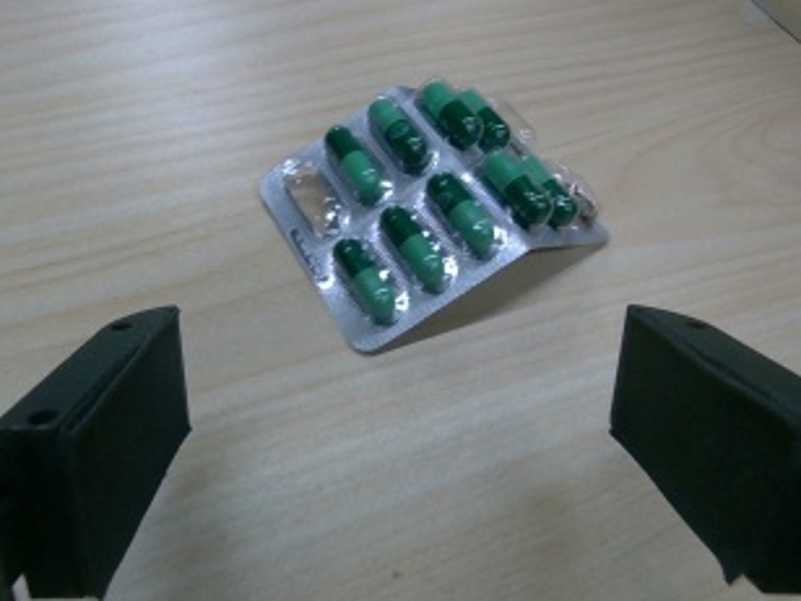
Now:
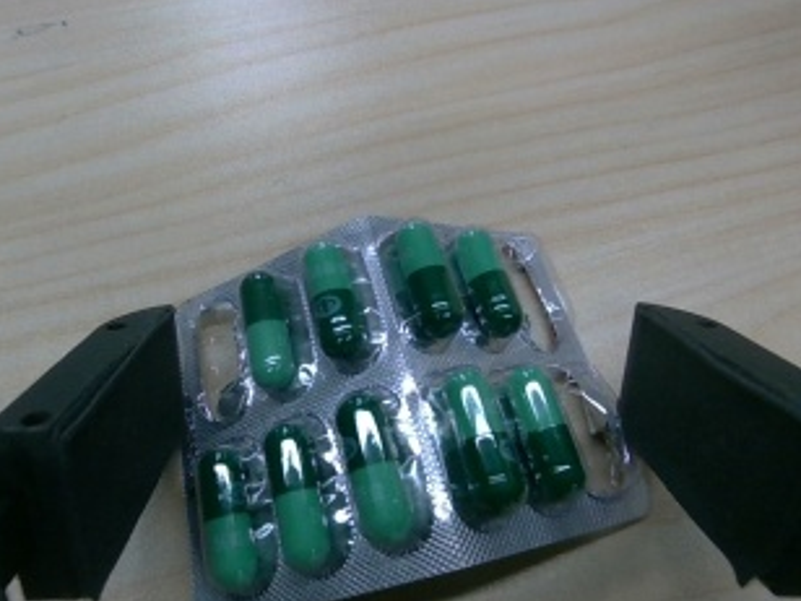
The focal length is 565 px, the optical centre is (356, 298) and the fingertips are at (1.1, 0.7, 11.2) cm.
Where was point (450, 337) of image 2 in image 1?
[473, 146]
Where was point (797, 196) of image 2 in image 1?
[658, 85]
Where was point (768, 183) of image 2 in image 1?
[640, 78]
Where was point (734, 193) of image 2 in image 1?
[619, 84]
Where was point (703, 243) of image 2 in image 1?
[602, 109]
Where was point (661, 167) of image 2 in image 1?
[572, 69]
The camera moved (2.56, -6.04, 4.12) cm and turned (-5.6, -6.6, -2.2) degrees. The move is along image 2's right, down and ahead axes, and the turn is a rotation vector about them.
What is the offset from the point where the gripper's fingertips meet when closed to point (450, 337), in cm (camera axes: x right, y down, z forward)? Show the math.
In image 1: (473, 146)
Lens distortion: small
Corrected for the turn = (473, 146) rotated by (5.6, 6.6, 2.2) degrees = (555, 85)
Shift in y = 85 - 337 = -252 px
Pixels from centre = 85 - 298 = -213 px
Depth = (focal length × move down - pixels from centre × move ahead) / shift = (565 × (-6.04) - (-213) × 4.12) / (-252) = (-3412.6 - (-877.56)) / (-252) = -2535.04 / (-252) = 10.1 cm
Right of the camera = (x - centre x) × depth / focal length = (450 - 356) × 10.1 / 565 = 1.7 cm
Down from the camera = (y - centre y) × depth / focal length = (337 - 298) × 10.1 / 565 = 0.7 cm
Offset = (right, down, depth) - fingertips = (1.7, 0.7, 10.1) - (1.1, 0.7, 11.2) = (0.6, 0.0, -1.1) cm
Between the fingers? yes
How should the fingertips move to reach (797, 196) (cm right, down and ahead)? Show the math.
In image 1: (658, 85)
Lens distortion: small
Corrected for the turn = (658, 85) rotated by (5.6, 6.6, 2.2) degrees = (774, 15)
Shift in y = 15 - 196 = -181 px
Pixels from centre = 15 - 298 = -283 px
Depth = (focal length × move down - pixels from centre × move ahead) / shift = (565 × (-6.04) - (-283) × 4.12) / (-181) = (-3412.6 - (-1165.96)) / (-181) = -2246.64 / (-181) = 12.4 cm
Right of the camera = (x - centre x) × depth / focal length = (797 - 356) × 12.4 / 565 = 9.7 cm
Down from the camera = (y - centre y) × depth / focal length = (196 - 298) × 12.4 / 565 = -2.2 cm
Offset = (right, down, depth) - fingertips = (9.7, -2.2, 12.4) - (1.1, 0.7, 11.2) = (8.6, -2.9, 1.2) cm
Between the fingers? no
